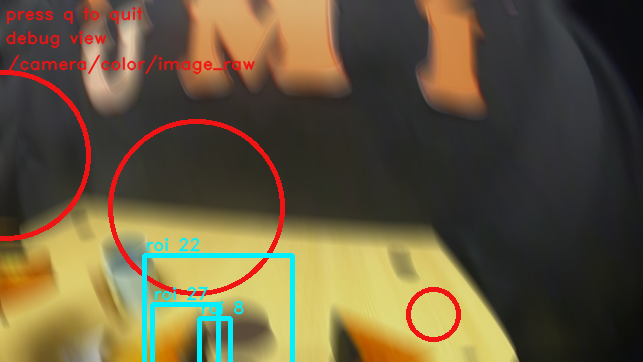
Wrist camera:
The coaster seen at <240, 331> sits 26 cm from the camera.
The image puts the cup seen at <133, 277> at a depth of 24 cm.
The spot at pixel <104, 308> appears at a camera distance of 19 cm.
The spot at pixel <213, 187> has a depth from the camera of 58 cm.
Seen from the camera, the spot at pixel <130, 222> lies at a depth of 54 cm.
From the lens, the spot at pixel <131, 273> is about 23 cm away.
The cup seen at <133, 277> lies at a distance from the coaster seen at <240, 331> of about 15 cm.
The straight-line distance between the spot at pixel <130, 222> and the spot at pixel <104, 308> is 42 cm.
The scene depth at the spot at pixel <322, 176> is 56 cm.
